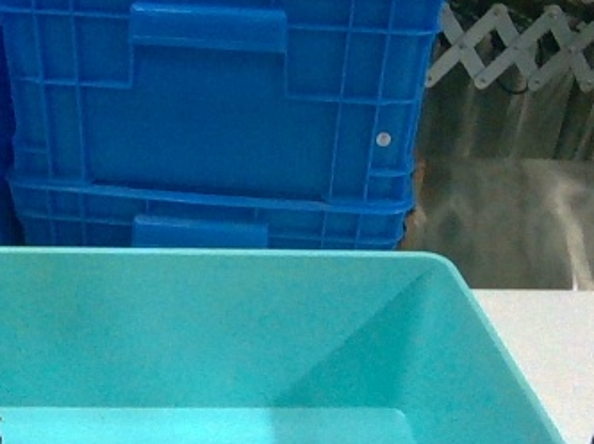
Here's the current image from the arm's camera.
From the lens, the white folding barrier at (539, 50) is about 1.31m away.
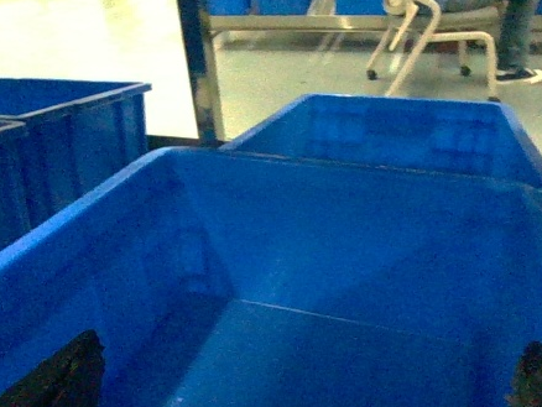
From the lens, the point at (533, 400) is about 0.09m away.
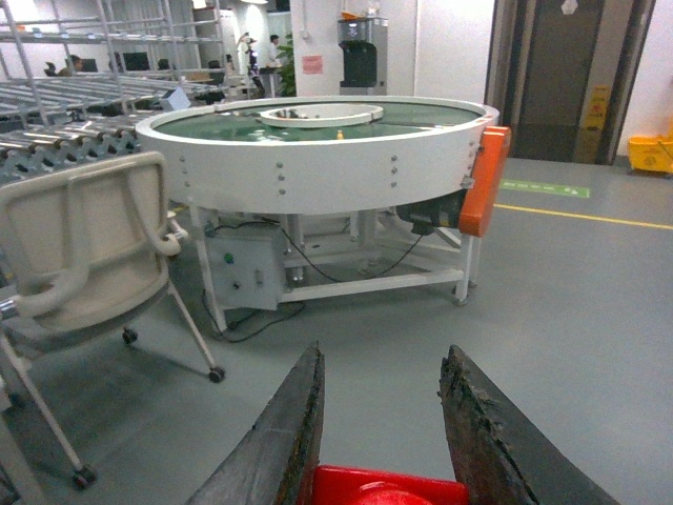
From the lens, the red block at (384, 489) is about 0.08m away.
